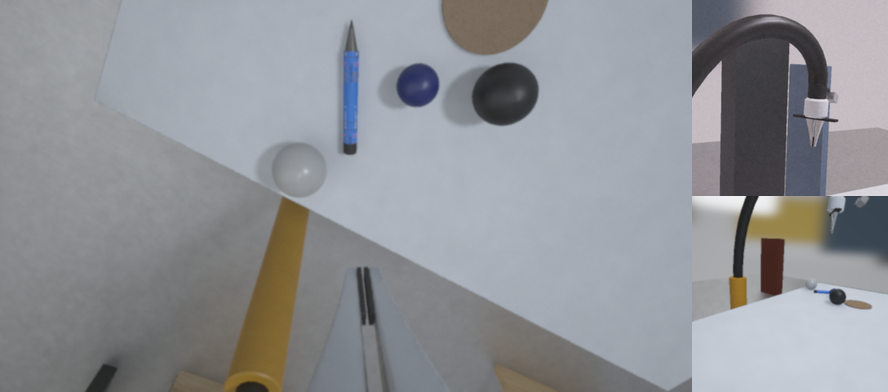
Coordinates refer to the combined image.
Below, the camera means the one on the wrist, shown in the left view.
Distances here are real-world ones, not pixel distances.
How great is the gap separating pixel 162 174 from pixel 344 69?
117.6cm

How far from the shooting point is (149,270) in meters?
1.510

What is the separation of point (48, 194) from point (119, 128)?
43.0 cm

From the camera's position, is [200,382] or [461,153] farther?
[200,382]

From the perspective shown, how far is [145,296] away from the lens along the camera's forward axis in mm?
1580

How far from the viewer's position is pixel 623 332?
0.524 meters

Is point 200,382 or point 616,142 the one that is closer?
point 616,142

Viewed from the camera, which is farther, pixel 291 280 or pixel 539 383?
pixel 539 383

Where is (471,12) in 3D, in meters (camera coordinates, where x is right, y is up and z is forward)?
(0.112, 0.165, 0.314)

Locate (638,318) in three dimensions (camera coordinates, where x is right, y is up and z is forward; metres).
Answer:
(0.428, -0.179, 0.511)

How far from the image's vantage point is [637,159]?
0.390 m

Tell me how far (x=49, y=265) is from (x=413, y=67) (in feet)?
5.949

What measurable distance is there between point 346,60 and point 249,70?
3.77 inches

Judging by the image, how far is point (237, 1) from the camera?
31.2 cm

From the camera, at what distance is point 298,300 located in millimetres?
1605

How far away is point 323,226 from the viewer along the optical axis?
55.59 inches

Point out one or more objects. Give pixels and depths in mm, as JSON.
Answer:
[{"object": "marker", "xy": [351, 92], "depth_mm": 337}, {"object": "ball", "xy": [417, 85], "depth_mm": 310}]

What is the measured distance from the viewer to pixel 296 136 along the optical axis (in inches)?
14.65
